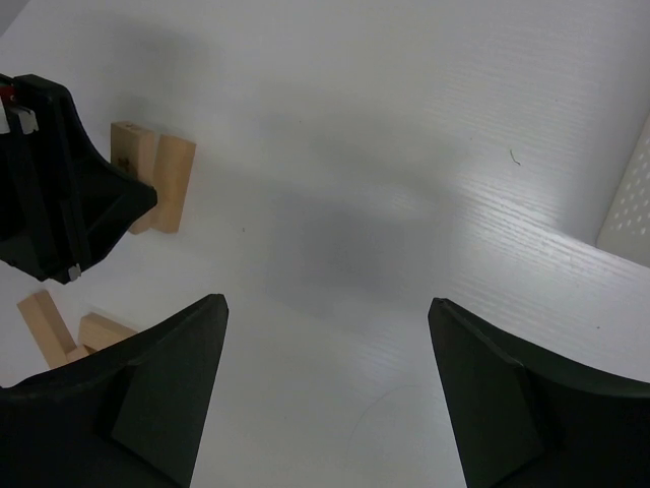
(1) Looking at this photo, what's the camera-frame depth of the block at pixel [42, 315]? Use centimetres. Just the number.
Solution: 36.4
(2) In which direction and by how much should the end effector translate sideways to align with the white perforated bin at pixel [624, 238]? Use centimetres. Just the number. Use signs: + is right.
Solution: +16.9
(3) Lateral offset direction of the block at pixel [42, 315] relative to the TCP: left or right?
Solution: left
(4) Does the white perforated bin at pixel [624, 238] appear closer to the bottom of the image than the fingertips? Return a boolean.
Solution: false
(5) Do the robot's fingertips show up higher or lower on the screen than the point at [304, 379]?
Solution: higher
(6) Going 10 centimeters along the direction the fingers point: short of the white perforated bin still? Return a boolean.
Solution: false
